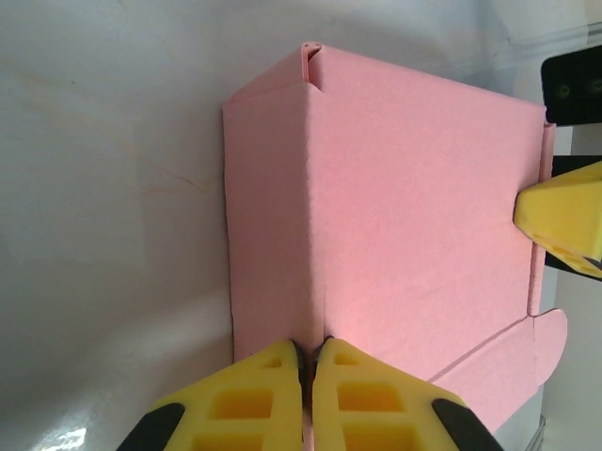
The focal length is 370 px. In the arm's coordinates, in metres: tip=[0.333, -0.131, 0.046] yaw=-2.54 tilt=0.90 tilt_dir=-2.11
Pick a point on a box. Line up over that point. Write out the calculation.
Box: pixel (423, 208)
Spot straight below the gripper: (248, 338)
Gap right in the picture ≈ 0.049 m
Gap up in the picture ≈ 0.036 m
Picture right, in the arm's axes = (cos(yaw), sin(yaw)) = (cos(-2.54), sin(-2.54)) = (-0.824, -0.566)
Picture up, in the arm's axes = (-sin(yaw), cos(yaw)) = (0.566, -0.824)
Move = gap right × picture right + gap up × picture up = 0.049 × (-0.824, -0.566) + 0.036 × (0.566, -0.824) = (-0.020, -0.057) m
New position = tip + move = (0.333, -0.131) + (-0.020, -0.057) = (0.313, -0.188) m
Distance to move = √((-0.020)² + (-0.057)²) = 0.060 m
Lined up before the move (within 0.02 m)? 0.060 ≥ 0.02, so no
